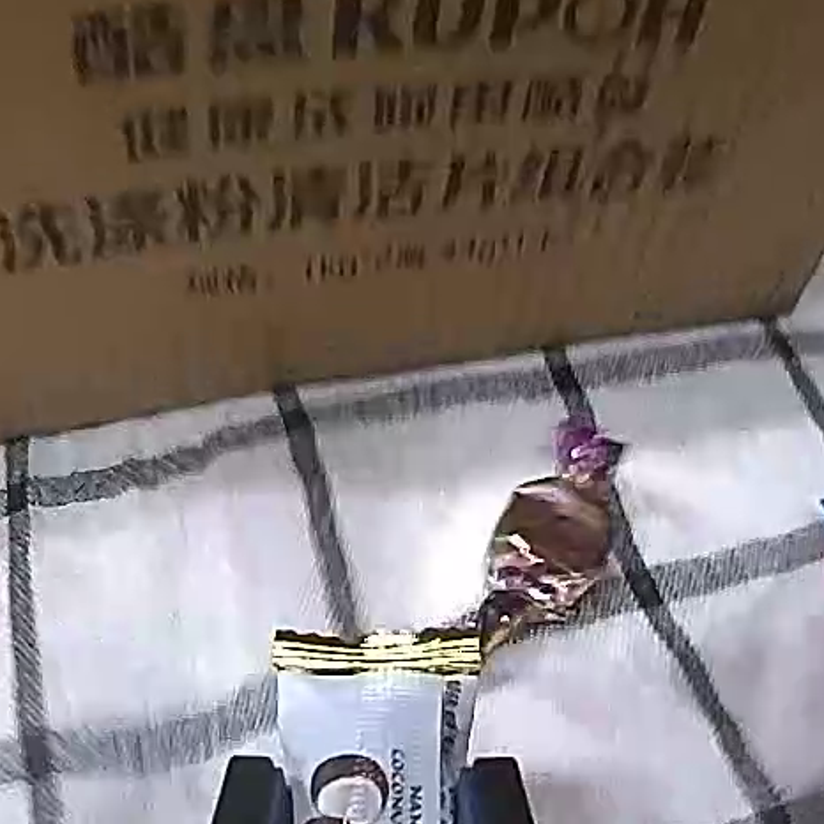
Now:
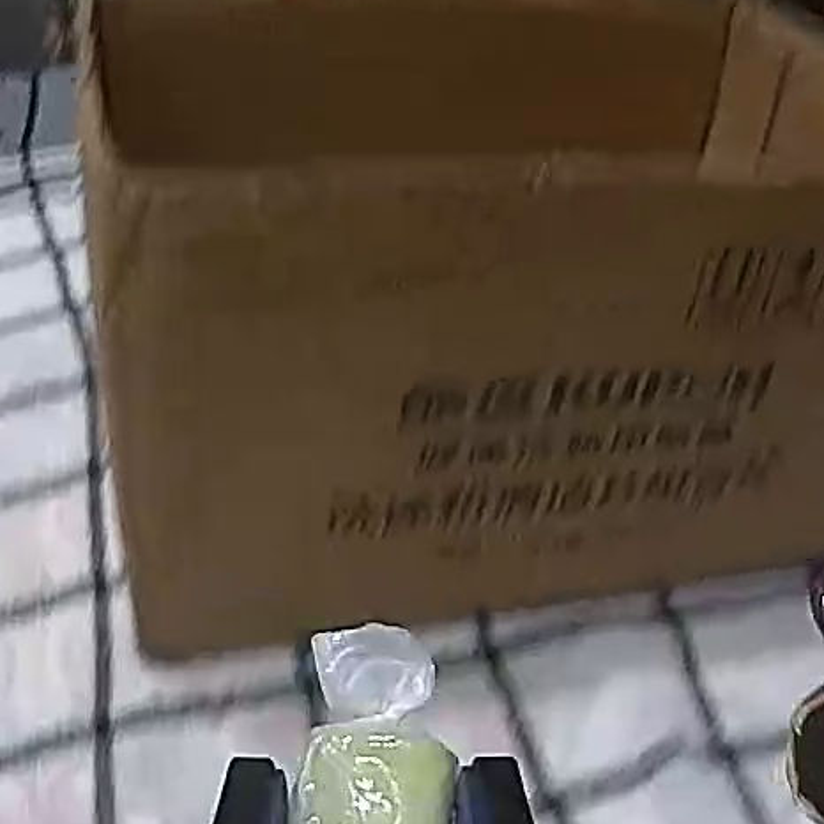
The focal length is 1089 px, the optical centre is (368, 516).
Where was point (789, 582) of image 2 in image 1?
[738, 335]
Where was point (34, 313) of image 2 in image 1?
out of view
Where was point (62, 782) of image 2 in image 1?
out of view
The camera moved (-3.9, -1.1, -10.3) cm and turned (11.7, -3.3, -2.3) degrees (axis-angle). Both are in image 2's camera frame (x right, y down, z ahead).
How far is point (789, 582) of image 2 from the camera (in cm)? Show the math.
Match in image 1: (738, 335)
Lens distortion: too large to triangulate
Depth ≈ 34.9 cm
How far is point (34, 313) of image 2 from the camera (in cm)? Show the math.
Match in image 1: out of view, so can't triangulate
Depth ≈ 43.3 cm
